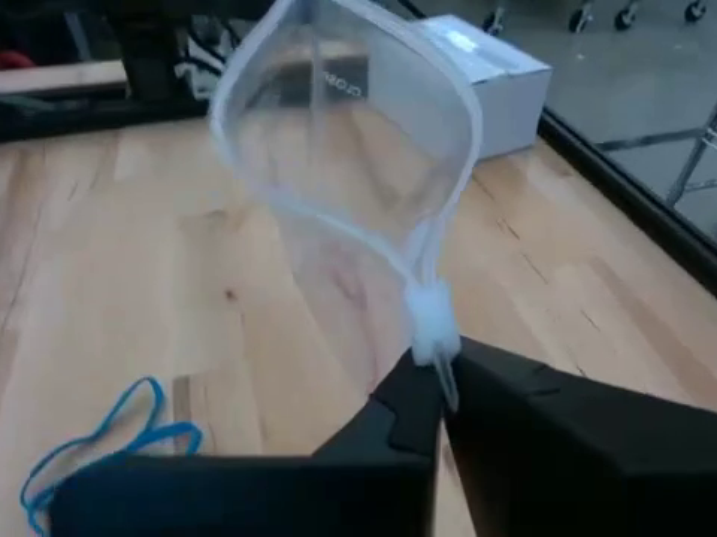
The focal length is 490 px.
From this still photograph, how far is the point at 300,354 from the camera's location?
29.5cm

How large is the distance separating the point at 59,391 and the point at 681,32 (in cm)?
369.5

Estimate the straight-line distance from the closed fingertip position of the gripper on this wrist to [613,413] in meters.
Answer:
0.055

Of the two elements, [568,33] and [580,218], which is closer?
[580,218]

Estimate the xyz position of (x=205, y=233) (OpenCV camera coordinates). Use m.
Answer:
(-0.118, -0.027, 0.383)

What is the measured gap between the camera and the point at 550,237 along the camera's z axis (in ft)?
1.210

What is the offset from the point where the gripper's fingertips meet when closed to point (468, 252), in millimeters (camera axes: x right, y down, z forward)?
(65, -31, 250)

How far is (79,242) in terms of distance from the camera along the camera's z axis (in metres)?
0.379

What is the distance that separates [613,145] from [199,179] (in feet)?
6.159

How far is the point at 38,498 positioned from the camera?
0.772ft

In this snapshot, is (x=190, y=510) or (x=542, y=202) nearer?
(x=190, y=510)

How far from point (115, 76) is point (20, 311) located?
33.5 cm

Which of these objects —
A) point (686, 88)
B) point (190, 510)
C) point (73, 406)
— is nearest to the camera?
point (190, 510)

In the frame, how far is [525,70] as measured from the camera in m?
0.408

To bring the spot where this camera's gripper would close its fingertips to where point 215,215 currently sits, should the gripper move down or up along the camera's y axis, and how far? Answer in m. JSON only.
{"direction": "up", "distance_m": 0.062}

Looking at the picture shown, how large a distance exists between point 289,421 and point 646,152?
201.7cm

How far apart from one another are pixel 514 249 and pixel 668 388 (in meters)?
0.139

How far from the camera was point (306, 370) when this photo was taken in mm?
287

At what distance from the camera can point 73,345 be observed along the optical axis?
0.306 meters

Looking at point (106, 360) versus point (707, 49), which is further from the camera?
point (707, 49)

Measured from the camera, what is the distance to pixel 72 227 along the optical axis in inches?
15.40

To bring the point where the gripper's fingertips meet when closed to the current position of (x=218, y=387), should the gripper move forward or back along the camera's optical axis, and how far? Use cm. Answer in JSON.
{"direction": "forward", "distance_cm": 17.3}

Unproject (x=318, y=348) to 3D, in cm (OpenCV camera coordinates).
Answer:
(-2.4, 4.9, 29.9)

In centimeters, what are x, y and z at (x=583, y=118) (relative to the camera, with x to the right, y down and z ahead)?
(98.0, -65.4, 204.1)

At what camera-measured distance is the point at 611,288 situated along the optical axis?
0.329m

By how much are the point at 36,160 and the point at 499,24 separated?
2955 mm

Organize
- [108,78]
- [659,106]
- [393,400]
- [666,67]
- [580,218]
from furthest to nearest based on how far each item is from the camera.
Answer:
[666,67] → [659,106] → [108,78] → [580,218] → [393,400]
